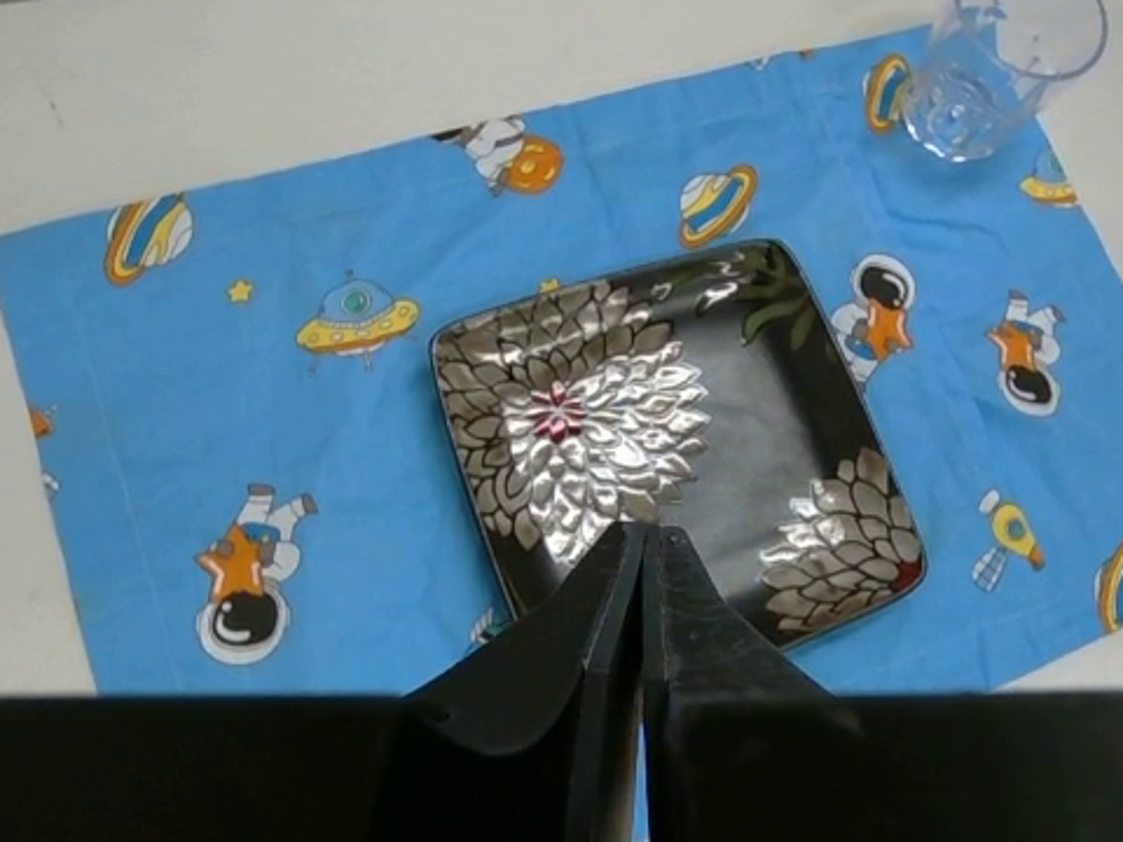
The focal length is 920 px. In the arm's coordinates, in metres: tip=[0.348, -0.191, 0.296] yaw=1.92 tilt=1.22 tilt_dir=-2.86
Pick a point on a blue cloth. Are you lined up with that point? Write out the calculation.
Blue cloth: at (221, 340)
Spot straight below the gripper: (558, 676)
Gap right in the picture ≈ -0.162 m
Gap up in the picture ≈ 0.151 m
Picture right, in the arm's axes = (cos(yaw), sin(yaw)) = (cos(1.92), sin(1.92)) = (-0.342, 0.940)
Picture up, in the arm's axes = (-sin(yaw), cos(yaw)) = (-0.940, -0.342)
Move = gap right × picture right + gap up × picture up = -0.162 × (-0.342, 0.940) + 0.151 × (-0.940, -0.342) = (-0.087, -0.204) m
New position = tip + move = (0.348, -0.191) + (-0.087, -0.204) = (0.261, -0.395) m
Distance to move = √((-0.087)² + (-0.204)²) = 0.222 m
Lined up (within 0.02 m)? 0.222 ≥ 0.02, so no
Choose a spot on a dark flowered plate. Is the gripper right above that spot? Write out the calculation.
Dark flowered plate: at (679, 391)
Spot straight below the gripper: (558, 676)
Gap right in the picture ≈ 0.055 m
Gap up in the picture ≈ 0.135 m
Picture right, in the arm's axes = (cos(yaw), sin(yaw)) = (cos(1.92), sin(1.92)) = (-0.342, 0.940)
Picture up, in the arm's axes = (-sin(yaw), cos(yaw)) = (-0.940, -0.342)
Move = gap right × picture right + gap up × picture up = 0.055 × (-0.342, 0.940) + 0.135 × (-0.940, -0.342) = (-0.146, 0.006) m
New position = tip + move = (0.348, -0.191) + (-0.146, 0.006) = (0.202, -0.185) m
Distance to move = √((-0.146)² + 0.006²) = 0.146 m
Lined up (within 0.02 m)? 0.146 ≥ 0.02, so no
